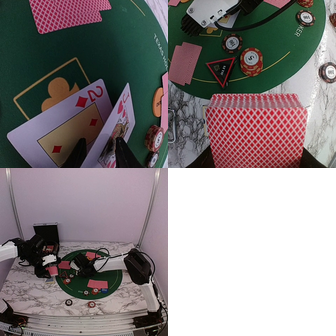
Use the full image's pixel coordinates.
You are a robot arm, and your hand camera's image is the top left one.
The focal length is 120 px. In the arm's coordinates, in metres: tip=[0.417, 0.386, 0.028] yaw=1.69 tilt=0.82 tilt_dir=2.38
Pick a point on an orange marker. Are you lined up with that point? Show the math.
Orange marker: pixel (157, 102)
Where the gripper would land if it went straight down: (93, 139)
Offset right in the image: about 0.121 m
Offset up in the image: about 0.021 m
Image right, in the arm's axes = (cos(yaw), sin(yaw)) = (cos(1.69), sin(1.69)) = (-0.119, 0.993)
Image up, in the arm's axes = (-sin(yaw), cos(yaw)) = (-0.993, -0.119)
Move = offset right * image right + offset up * image up = 0.121 * (-0.119, 0.993) + 0.021 * (-0.993, -0.119) = (-0.035, 0.118) m
New position = tip + move = (0.417, 0.386) + (-0.035, 0.118) = (0.382, 0.504) m
Distance to move = sqrt((-0.035)^2 + 0.118^2) = 0.123 m
Lined up (within 0.02 m)? 0.123 >= 0.02, so no
